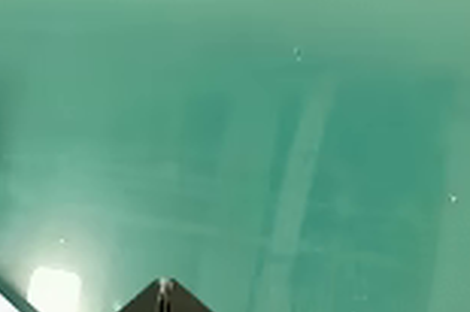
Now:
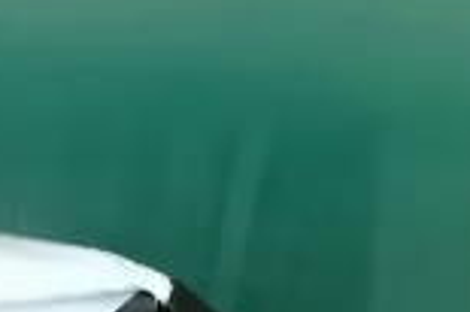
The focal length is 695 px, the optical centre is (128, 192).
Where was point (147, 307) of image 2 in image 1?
on the gripper
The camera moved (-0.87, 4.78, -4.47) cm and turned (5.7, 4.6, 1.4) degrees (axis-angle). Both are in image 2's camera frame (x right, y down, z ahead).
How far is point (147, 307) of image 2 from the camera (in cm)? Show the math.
Same point in image 1: it moves with the camera, so can't triangulate
Depth ≈ 14.8 cm
